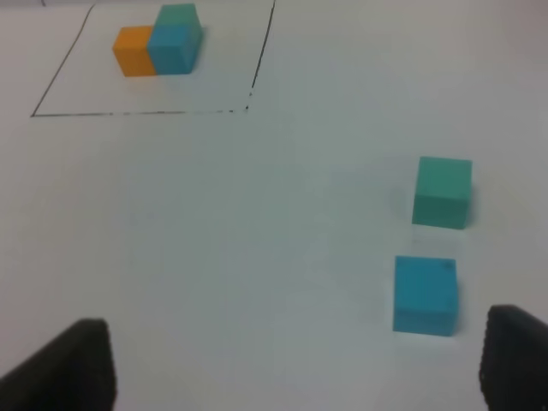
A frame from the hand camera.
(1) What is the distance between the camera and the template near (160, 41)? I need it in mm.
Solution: 559 mm from the camera.
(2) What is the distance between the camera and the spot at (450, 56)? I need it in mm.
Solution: 550 mm from the camera.
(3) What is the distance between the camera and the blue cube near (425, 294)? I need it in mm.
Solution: 349 mm from the camera.
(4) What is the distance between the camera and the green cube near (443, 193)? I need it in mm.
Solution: 393 mm from the camera.
